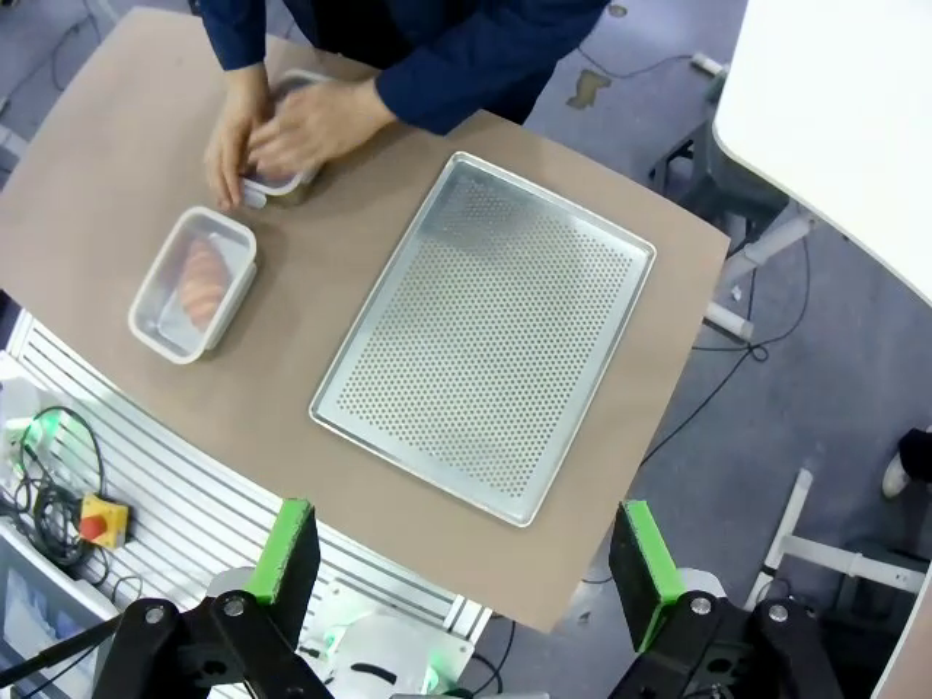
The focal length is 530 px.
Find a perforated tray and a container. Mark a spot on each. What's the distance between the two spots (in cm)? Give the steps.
Perforated tray: pixel (463, 374), depth ≈ 65.3 cm
Container: pixel (160, 324), depth ≈ 64.6 cm
Offset in the image plane ≈ 42.6 cm
Depth offset = 65.3 − 64.6 = 0.7 cm
Total distance = √(offset in the image plane² + depth offset²) = √(42.6² + 0.7²) = 42.6 cm
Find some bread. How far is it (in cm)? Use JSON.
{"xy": [206, 277], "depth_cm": 64.3}
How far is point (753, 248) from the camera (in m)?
1.097
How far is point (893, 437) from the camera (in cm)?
153.7
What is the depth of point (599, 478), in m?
0.641
